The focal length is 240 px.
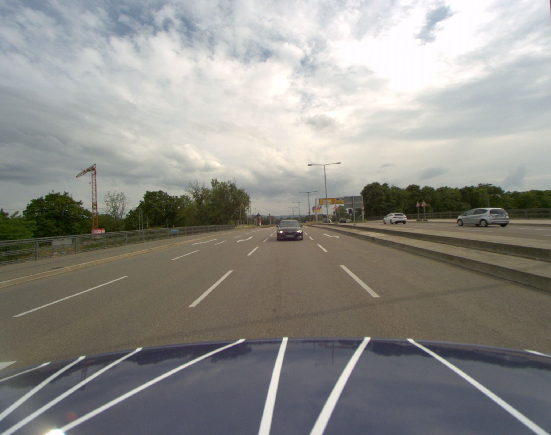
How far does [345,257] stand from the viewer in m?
9.72

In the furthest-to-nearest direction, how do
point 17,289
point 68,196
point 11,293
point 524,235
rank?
point 68,196 → point 524,235 → point 17,289 → point 11,293

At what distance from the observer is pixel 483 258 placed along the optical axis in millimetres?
6905

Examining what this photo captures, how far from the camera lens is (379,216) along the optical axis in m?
74.5

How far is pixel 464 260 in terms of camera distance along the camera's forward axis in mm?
6822

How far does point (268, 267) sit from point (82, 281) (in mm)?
6005

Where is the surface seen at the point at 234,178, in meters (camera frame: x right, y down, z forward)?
(-7.92, -7.67, 48.59)

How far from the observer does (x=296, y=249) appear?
12603mm

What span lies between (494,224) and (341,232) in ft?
37.0

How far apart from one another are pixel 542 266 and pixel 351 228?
18763mm

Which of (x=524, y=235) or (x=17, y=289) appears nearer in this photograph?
(x=17, y=289)

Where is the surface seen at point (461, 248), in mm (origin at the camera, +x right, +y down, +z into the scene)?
(6713, 1121, 8455)

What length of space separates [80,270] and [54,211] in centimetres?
6830

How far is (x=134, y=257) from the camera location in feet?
43.3

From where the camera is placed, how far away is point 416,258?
8869mm

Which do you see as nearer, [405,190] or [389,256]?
[389,256]

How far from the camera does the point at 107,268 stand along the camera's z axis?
1035 cm

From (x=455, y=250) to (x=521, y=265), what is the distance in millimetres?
2596

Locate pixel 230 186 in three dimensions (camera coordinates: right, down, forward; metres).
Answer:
(-8.63, -6.08, 47.89)

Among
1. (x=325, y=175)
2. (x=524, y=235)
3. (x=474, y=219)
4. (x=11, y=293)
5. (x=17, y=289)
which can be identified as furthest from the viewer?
(x=325, y=175)

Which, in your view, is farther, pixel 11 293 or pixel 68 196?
pixel 68 196

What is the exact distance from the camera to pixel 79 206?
64.6 metres

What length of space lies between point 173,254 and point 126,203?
231ft
